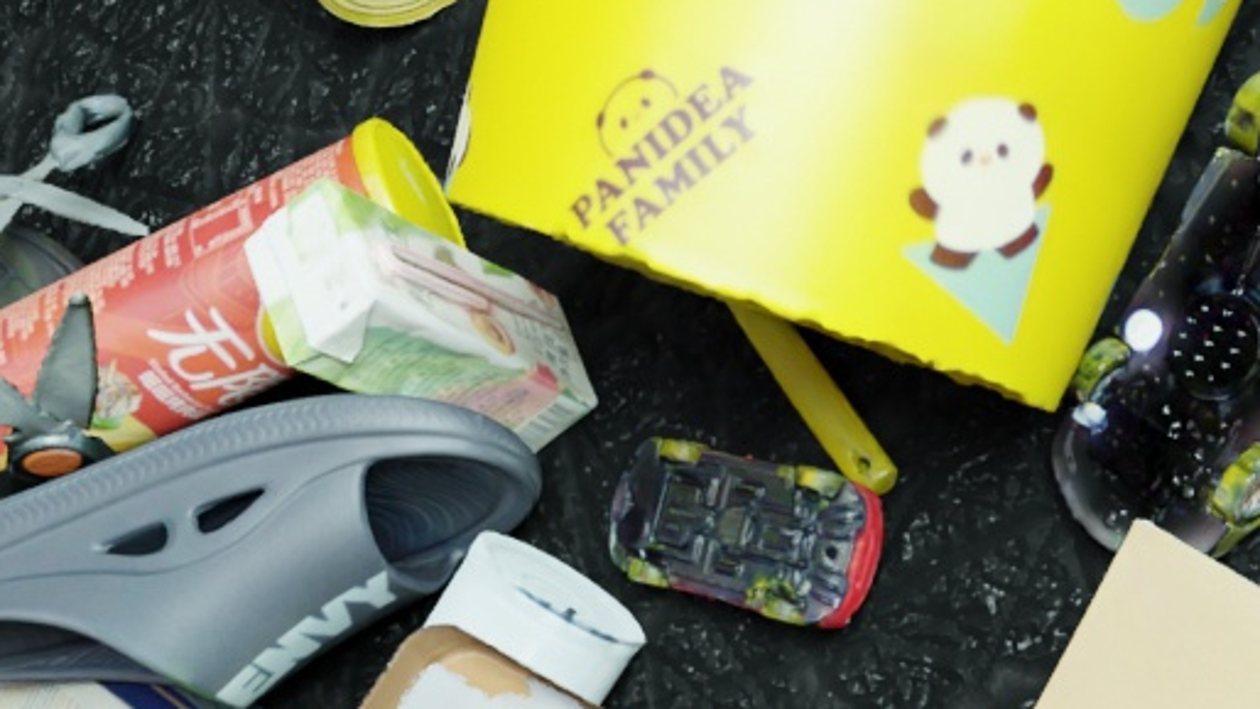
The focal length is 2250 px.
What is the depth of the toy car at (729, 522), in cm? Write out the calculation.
Edge pixels: (611, 503), (879, 563)
Physical size ≈ 8.7 cm
Apparent size = √((879 − 611)² + (563 − 503)²) = 275 px
Distance from the camera = focal length × physical size / apparent size = 2250 × 8.7 / 275 = 71.2 cm
